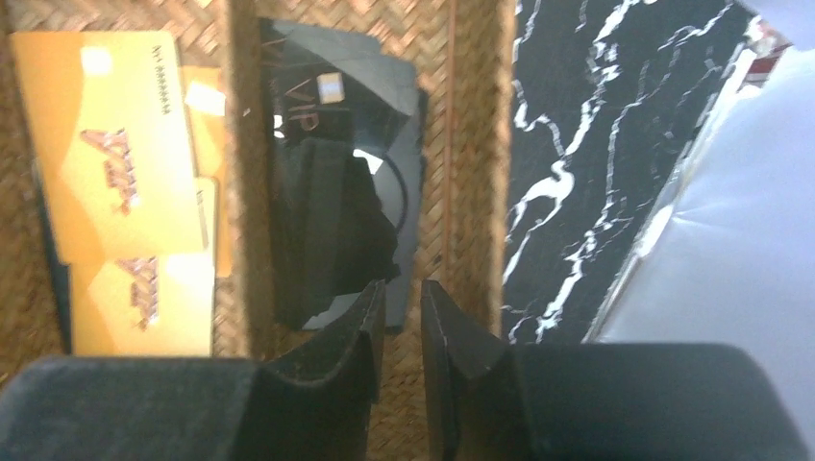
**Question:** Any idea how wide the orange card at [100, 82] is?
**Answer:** 5.4 centimetres

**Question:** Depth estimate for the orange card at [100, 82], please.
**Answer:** 15.4 centimetres

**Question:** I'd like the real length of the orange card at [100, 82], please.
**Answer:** 8.5 centimetres

